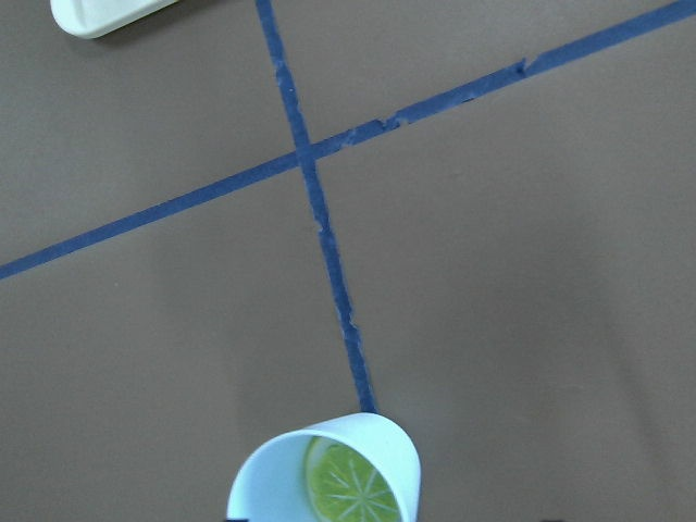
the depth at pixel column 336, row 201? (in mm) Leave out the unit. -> 292
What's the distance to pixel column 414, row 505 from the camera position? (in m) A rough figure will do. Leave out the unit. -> 0.22
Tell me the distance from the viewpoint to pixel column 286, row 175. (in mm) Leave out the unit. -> 302
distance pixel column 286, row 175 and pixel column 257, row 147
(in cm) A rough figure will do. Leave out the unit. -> 3
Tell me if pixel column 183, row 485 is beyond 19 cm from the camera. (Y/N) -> Y
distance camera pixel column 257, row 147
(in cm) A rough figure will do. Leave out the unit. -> 31
